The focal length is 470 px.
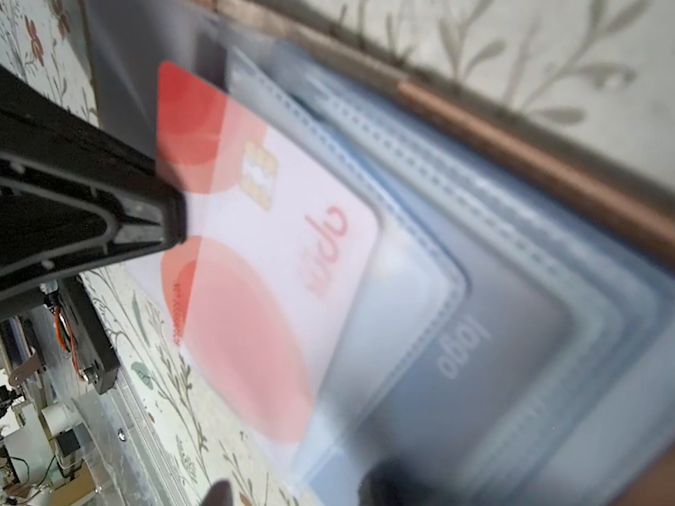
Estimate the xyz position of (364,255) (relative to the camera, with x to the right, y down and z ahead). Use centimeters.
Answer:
(0.4, 0.0, 7.6)

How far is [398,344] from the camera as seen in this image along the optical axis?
0.251 ft

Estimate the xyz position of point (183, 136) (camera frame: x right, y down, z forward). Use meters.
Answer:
(-0.035, -0.024, 0.102)

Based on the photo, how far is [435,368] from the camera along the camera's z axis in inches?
2.88

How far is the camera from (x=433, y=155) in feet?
0.21

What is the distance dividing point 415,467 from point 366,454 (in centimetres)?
1.1

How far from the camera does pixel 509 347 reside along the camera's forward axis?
6.4cm

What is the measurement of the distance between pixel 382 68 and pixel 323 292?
3.7 cm

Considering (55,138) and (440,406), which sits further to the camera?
(55,138)

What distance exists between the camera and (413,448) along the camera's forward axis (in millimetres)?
82

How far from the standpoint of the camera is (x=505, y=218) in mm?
60

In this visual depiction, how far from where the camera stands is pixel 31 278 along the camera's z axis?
10.7 cm

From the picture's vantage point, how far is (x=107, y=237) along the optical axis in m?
0.10

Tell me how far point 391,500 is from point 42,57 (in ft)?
0.71

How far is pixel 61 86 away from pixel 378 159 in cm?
17.8

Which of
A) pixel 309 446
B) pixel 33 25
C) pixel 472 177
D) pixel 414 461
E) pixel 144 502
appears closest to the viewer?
pixel 472 177

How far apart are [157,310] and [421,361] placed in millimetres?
147

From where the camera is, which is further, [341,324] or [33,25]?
[33,25]

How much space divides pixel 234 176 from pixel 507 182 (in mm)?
54

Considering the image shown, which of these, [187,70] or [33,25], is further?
[33,25]

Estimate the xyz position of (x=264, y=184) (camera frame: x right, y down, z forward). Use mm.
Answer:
(-14, -12, 87)

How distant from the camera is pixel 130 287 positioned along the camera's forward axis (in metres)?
0.21

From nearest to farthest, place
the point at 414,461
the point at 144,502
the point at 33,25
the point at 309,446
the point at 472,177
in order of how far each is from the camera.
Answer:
1. the point at 472,177
2. the point at 414,461
3. the point at 309,446
4. the point at 33,25
5. the point at 144,502
